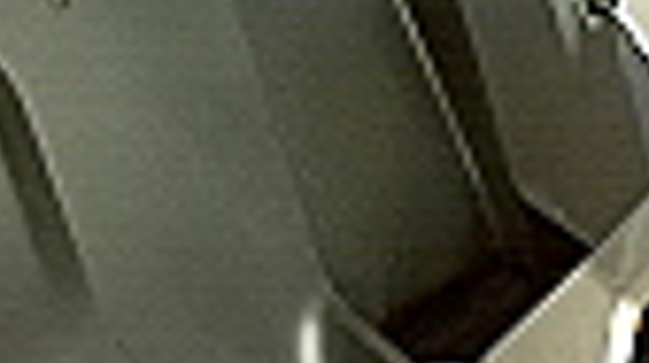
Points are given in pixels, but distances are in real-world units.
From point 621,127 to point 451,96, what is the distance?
21.6cm

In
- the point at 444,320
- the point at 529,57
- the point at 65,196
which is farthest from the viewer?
the point at 529,57

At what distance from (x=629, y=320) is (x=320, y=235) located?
0.183 metres

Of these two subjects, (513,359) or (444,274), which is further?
(444,274)

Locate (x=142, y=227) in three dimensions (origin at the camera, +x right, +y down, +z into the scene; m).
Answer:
(-0.084, 0.022, 0.322)

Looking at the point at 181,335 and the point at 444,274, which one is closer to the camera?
the point at 181,335

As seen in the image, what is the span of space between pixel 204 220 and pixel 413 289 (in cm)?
18.3

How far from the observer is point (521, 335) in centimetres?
33.1

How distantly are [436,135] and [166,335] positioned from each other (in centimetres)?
27.4

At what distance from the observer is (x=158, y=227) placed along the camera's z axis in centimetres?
32.6

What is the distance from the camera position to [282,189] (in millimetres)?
370

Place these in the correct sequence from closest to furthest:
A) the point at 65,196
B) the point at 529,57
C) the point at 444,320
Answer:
the point at 65,196, the point at 444,320, the point at 529,57

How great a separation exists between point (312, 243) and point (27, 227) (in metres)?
0.147

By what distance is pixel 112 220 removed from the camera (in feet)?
1.029

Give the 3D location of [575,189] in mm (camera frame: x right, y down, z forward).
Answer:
(214, 7, 584)

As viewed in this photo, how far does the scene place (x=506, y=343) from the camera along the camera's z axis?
1.101ft

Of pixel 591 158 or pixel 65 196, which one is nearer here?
pixel 65 196

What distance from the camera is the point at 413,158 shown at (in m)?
0.495

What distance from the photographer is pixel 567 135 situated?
586 mm

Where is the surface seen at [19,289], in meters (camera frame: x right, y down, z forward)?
(-0.125, 0.045, 0.284)

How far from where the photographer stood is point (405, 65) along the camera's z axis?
0.510m

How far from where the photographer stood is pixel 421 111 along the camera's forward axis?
0.512 metres

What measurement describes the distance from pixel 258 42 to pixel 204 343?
188 millimetres
